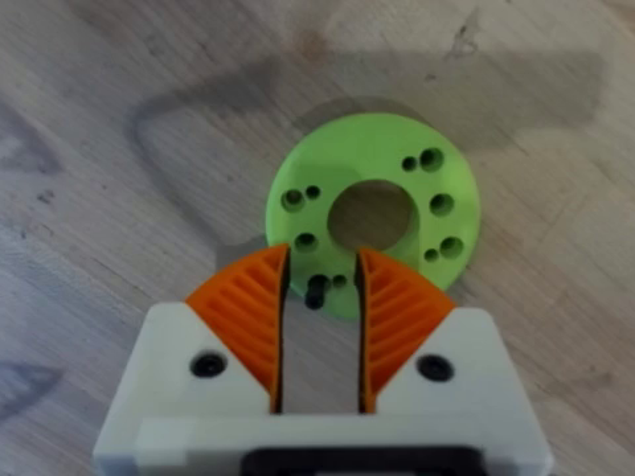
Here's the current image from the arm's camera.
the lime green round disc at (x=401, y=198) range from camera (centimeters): 21
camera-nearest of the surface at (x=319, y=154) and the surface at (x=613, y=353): surface at (x=319, y=154)
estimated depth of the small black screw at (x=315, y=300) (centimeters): 19
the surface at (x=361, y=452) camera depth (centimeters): 11
